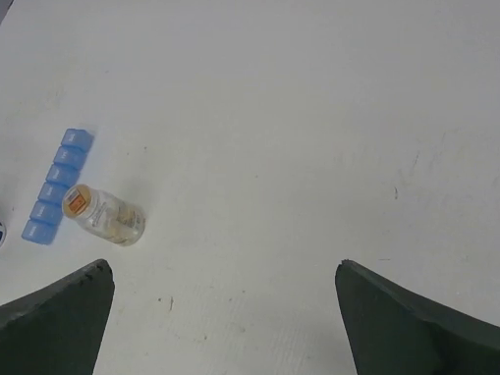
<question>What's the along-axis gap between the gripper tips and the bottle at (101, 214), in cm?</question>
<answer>18.8</answer>
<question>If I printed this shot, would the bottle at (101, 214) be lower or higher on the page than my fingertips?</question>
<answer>higher</answer>
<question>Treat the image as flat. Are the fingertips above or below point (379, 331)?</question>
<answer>above</answer>
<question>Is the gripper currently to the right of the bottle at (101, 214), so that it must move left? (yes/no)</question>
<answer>yes</answer>
